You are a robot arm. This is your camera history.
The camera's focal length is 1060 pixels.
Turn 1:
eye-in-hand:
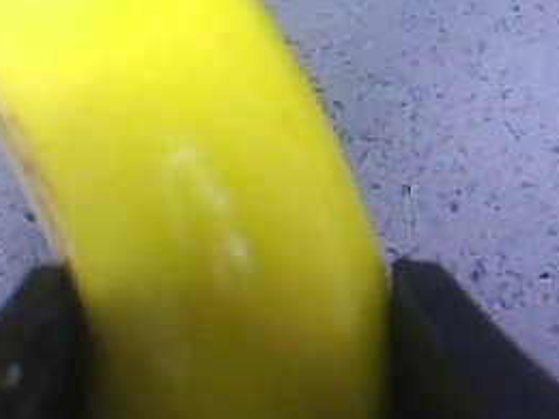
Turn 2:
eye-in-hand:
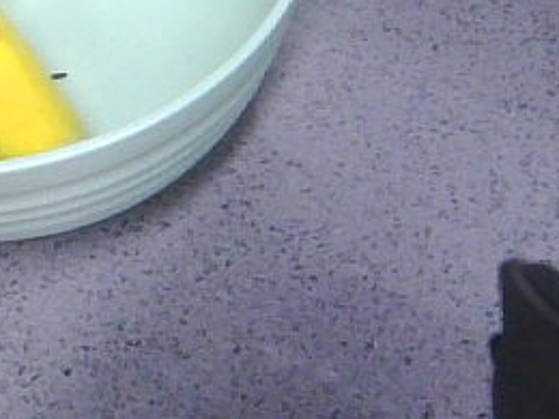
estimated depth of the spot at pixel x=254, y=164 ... 37 centimetres
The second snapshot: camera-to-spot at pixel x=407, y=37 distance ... 41 centimetres
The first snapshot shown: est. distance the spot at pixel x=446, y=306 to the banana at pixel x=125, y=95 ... 4 centimetres
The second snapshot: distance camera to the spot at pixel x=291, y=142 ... 38 centimetres
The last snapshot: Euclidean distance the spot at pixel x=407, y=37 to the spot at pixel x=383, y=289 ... 11 centimetres
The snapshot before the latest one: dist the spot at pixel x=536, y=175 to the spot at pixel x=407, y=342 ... 18 centimetres
